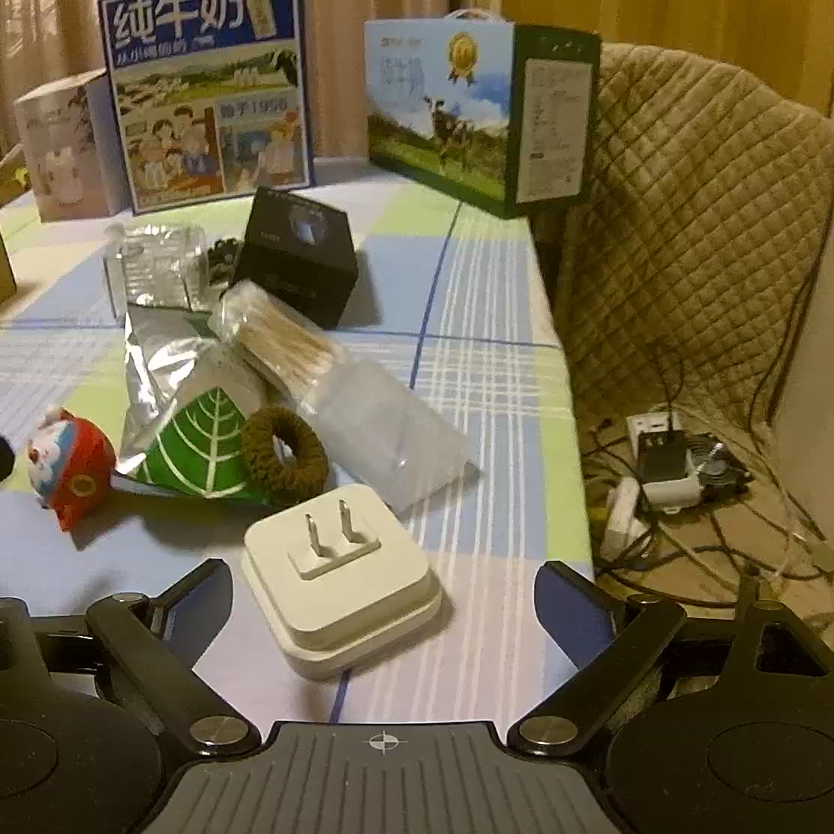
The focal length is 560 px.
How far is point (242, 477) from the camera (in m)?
0.249
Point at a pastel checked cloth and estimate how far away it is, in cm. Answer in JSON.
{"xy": [448, 302], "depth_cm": 40.4}
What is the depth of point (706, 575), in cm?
57.1
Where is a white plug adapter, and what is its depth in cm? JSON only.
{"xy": [340, 580], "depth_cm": 19.2}
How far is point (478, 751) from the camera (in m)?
0.054
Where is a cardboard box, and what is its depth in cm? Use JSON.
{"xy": [481, 109], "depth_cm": 47.8}
